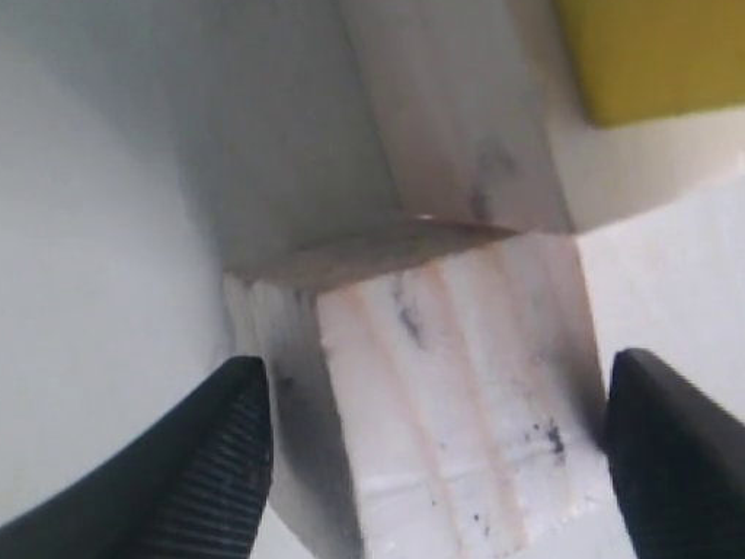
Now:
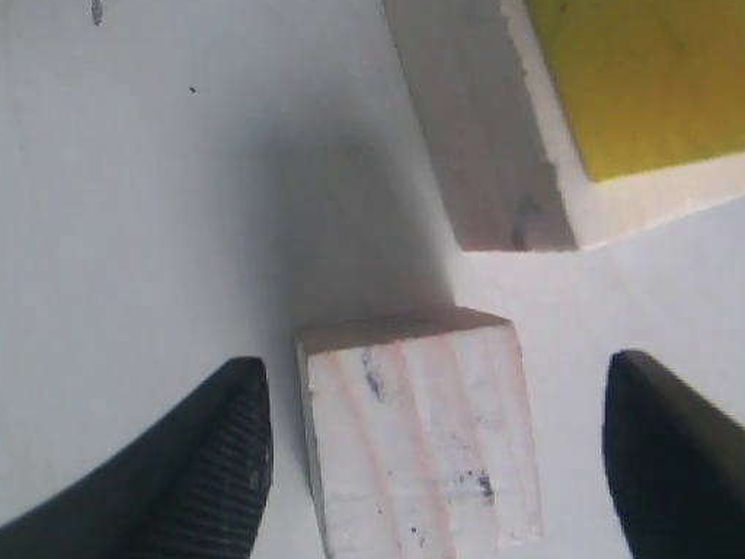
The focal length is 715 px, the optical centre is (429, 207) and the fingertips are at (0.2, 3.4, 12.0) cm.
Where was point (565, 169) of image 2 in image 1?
[556, 107]
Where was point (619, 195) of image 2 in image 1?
[629, 150]
